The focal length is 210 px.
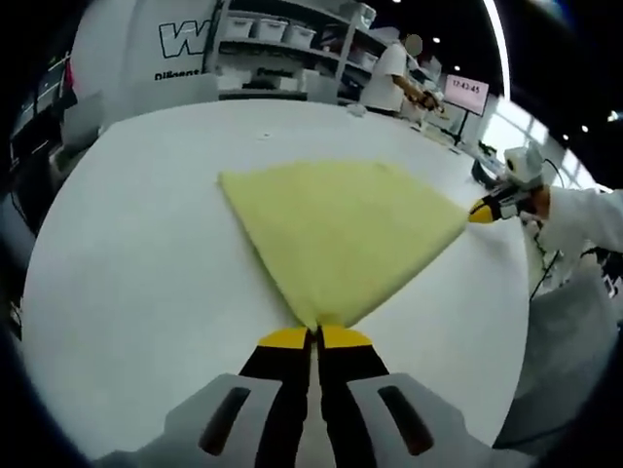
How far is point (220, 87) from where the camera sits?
139.9 centimetres

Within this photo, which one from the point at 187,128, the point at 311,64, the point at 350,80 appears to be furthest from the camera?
the point at 350,80

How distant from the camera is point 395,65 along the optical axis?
106.3 centimetres

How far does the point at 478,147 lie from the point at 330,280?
411.7 centimetres

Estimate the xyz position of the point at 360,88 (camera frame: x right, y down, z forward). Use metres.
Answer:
(0.783, -2.540, 2.898)

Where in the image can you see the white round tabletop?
[127, 254]

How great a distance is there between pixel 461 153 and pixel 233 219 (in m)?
1.642

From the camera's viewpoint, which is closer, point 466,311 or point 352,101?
point 466,311

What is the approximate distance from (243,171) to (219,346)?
0.231 m

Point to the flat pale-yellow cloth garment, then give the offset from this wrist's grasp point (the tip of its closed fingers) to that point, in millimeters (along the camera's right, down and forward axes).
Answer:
(341, 234), offset (26, -50, 68)

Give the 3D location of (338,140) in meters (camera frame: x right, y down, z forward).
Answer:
(0.054, -0.225, 0.463)

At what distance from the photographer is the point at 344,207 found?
0.227m

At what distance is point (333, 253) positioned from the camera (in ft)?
0.571

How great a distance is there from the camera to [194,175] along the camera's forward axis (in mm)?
242

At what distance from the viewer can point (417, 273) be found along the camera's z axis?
18.9cm

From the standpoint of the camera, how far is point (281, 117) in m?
0.560

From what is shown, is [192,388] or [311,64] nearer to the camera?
[192,388]

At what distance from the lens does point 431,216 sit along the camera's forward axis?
0.271 metres
